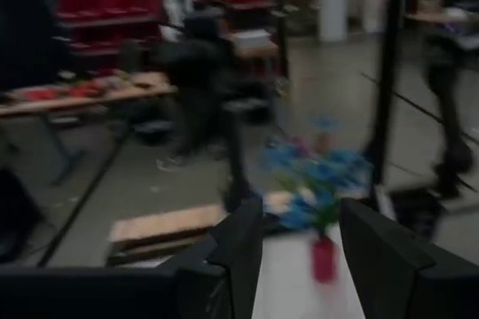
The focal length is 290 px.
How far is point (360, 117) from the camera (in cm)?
343.9
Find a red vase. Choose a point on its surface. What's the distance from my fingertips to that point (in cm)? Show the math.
Where the fingertips would meet: pixel (305, 212), depth: about 11.0 cm
Red vase: pixel (323, 245), depth: about 62.8 cm
Ahead = object depth - fingertip depth = 62.8 - 11.0 = 51.8 cm
Right of the fingertips: about 8.7 cm
Down from the fingertips: about 16.2 cm
Distance = sqrt(ahead^2 + right^2 + down^2) = sqrt(51.8^2 + 8.7^2 + 16.2^2) = 55.0 cm
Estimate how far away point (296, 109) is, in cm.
385.5
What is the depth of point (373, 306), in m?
0.08
